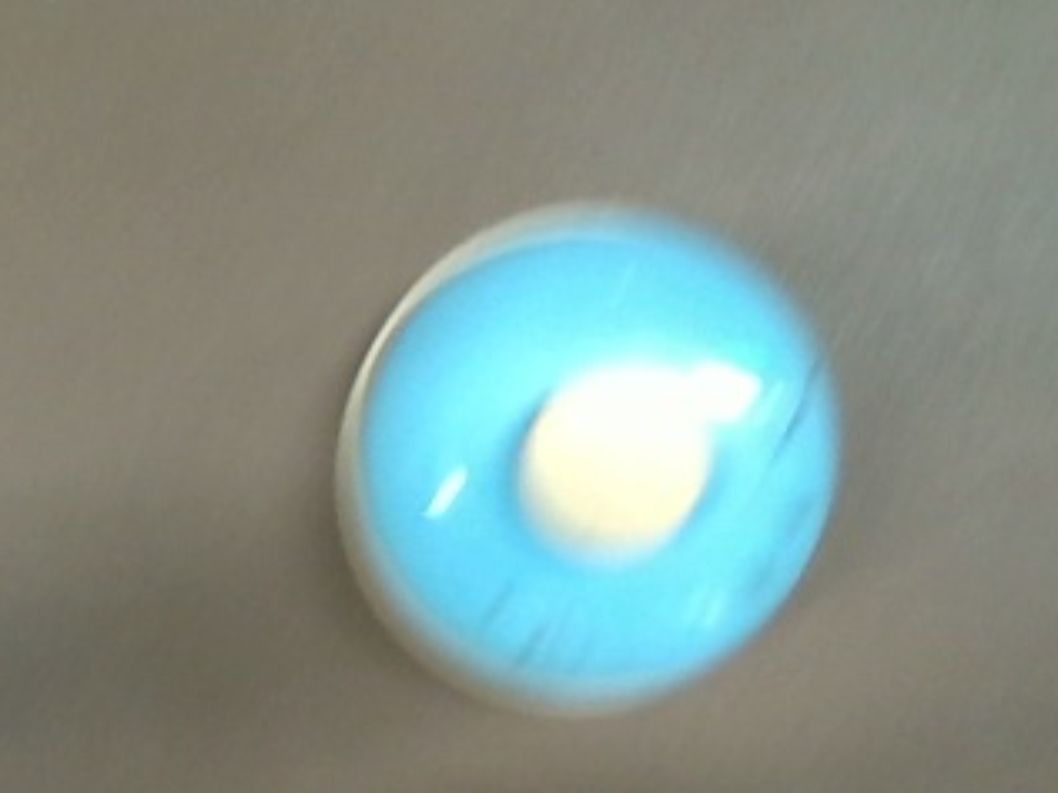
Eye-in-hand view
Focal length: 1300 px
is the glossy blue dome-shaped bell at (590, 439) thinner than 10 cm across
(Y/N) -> Y.
